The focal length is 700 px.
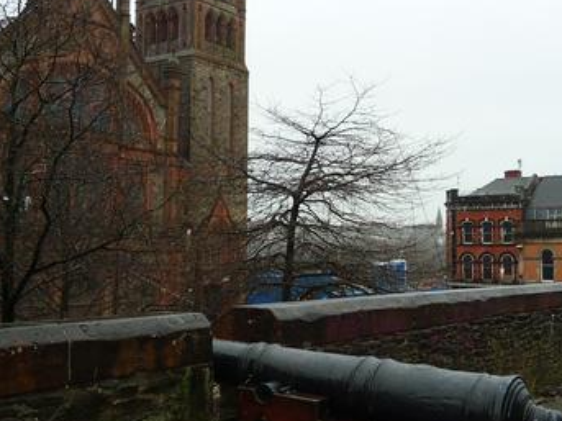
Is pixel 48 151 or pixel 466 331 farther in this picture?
pixel 48 151

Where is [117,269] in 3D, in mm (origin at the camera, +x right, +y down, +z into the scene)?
(-2440, 888, 10856)

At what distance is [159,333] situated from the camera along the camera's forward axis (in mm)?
4071

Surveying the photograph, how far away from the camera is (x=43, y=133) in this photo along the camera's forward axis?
9.30m

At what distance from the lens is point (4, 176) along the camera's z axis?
30.3 ft

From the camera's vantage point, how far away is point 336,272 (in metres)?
12.2

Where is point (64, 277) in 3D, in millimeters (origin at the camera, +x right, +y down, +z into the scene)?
(-2857, 896, 9689)

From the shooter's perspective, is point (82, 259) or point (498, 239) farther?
point (498, 239)

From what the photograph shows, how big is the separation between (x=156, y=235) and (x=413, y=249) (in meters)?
4.87

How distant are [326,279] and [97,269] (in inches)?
170

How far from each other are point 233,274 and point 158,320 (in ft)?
27.0

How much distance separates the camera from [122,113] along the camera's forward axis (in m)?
10.9

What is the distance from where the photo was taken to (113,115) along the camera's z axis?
34.6ft

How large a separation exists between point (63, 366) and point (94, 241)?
7136 millimetres

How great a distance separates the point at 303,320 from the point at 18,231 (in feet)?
18.4

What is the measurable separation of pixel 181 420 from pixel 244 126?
46.4 metres

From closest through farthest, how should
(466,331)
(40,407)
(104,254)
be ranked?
(40,407) → (466,331) → (104,254)

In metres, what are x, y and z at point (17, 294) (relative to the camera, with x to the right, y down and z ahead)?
(-3.04, 0.97, 8.50)

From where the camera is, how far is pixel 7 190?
883 centimetres

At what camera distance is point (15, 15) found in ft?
31.2

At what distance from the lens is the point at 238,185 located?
13369mm

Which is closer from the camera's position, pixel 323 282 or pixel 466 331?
pixel 466 331

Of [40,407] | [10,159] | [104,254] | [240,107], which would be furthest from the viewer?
[240,107]
